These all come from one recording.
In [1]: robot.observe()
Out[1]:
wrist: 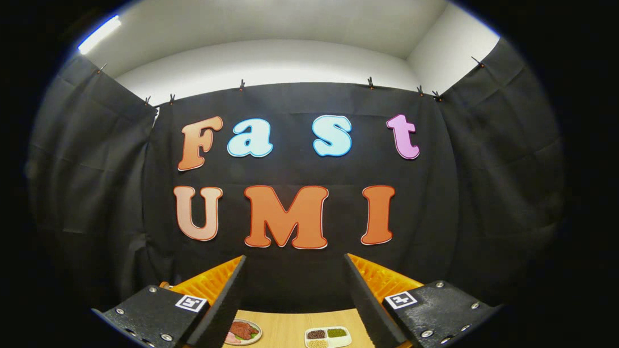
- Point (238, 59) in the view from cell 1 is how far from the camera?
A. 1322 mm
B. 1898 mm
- A
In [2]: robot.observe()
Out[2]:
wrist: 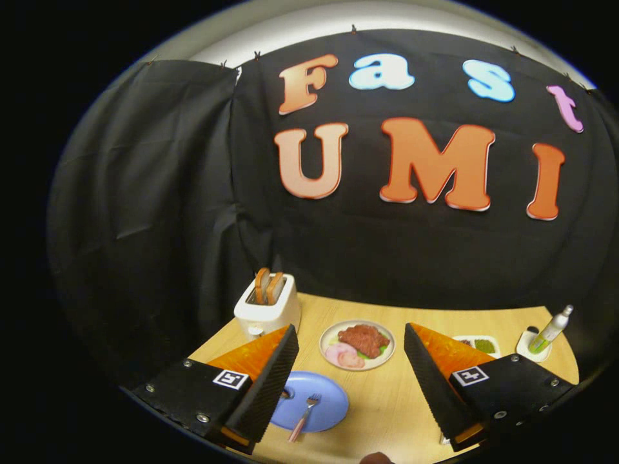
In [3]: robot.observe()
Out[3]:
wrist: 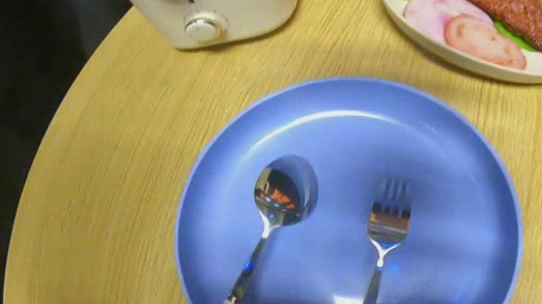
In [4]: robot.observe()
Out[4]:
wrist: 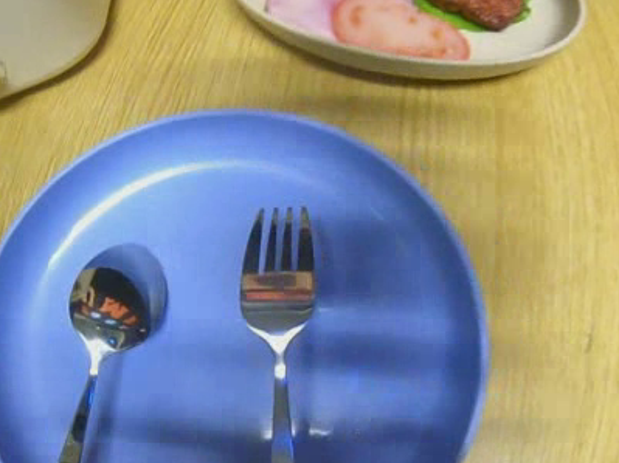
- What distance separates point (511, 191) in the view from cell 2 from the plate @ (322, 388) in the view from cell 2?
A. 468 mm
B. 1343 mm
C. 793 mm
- C
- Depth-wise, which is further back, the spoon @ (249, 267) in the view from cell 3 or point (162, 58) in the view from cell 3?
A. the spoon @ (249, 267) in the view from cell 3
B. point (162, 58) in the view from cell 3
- B
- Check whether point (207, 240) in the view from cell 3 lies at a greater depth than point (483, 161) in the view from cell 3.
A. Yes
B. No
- A
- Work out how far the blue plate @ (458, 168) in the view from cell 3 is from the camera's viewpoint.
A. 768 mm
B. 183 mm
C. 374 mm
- B
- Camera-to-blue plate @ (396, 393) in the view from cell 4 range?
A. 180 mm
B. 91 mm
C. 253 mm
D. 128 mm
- A
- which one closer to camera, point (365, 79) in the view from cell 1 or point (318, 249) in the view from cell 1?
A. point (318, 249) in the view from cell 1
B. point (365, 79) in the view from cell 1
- A
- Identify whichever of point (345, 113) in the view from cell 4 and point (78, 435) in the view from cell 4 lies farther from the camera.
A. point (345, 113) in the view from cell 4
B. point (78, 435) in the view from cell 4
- A
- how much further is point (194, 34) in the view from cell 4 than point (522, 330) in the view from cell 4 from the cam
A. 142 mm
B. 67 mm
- B
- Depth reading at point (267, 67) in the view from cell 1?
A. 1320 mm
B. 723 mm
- A
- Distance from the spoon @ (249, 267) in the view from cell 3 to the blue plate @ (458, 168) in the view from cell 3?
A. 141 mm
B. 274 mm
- A
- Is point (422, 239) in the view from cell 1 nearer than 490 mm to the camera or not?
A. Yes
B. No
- B
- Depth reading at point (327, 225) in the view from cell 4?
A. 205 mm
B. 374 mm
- A
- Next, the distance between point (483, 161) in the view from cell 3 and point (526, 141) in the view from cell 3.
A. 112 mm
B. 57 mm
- B
